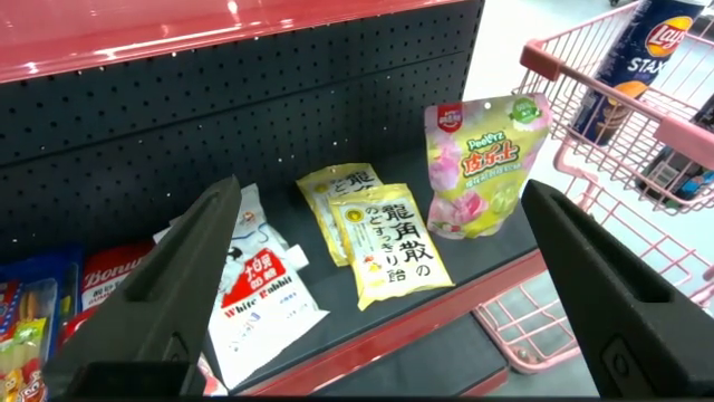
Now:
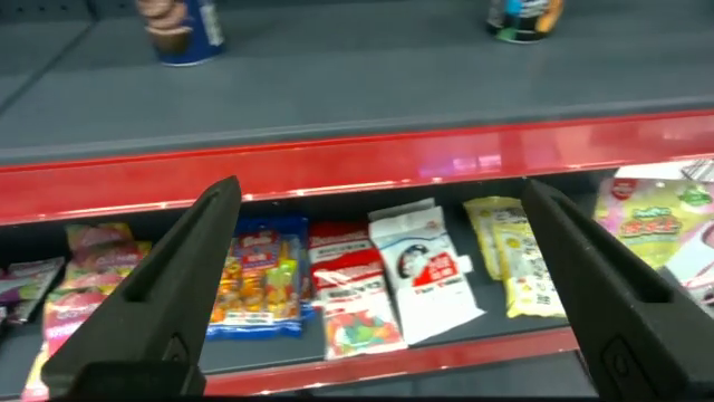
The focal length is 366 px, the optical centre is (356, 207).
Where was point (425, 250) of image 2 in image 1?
[238, 253]
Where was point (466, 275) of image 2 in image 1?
[300, 271]
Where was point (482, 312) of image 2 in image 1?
[324, 313]
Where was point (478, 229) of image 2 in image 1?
[315, 209]
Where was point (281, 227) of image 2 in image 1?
[32, 273]
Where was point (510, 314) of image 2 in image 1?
[361, 305]
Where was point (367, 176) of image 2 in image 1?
out of view
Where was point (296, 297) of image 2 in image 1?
[39, 377]
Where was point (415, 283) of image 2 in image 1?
[226, 301]
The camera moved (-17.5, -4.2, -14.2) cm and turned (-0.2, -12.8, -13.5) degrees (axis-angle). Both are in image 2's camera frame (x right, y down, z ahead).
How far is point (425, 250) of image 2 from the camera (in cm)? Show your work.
In image 1: (238, 253)
Lens distortion: small
Without the rotation = (238, 253) rotated by (0.2, 12.8, 13.5) degrees = (316, 231)
Disparity in x = 316 − 425 = -109 px
Pixels from centre = 316 − 356 = -40 px
Depth = (focal length × move right − pixels from centre × move ahead) ÷ disparity = (366 × (-17.5) − (-40) × (-14.2)) ÷ (-109) = (-6405 − 568) ÷ (-109) = -6973 ÷ (-109) = 64.0 cm
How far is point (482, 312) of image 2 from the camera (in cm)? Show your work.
In image 1: (324, 313)
Lens distortion: small
Without the rotation = (324, 313) rotated by (0.2, 12.8, 13.5) degrees = (382, 311)
Disparity in x = 382 − 482 = -100 px
Pixels from centre = 382 − 356 = 26 px
Depth = (focal length × move right − pixels from centre × move ahead) ÷ disparity = (366 × (-17.5) − 26 × (-14.2)) ÷ (-100) = (-6405 − (-369.2)) ÷ (-100) = -6035.8 ÷ (-100) = 60.4 cm
